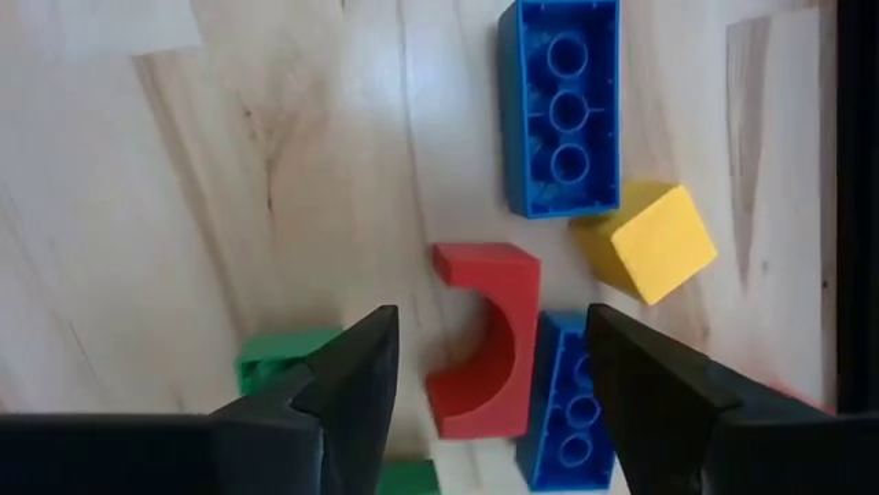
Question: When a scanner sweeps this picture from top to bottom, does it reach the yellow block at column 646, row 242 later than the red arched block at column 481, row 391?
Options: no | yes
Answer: no

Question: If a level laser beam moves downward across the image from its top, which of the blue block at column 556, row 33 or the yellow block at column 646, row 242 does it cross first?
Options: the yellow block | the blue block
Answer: the blue block

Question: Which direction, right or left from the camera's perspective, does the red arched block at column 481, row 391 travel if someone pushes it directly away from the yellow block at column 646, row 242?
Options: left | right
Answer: left

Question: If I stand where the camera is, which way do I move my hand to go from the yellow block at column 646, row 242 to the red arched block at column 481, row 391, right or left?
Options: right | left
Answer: left

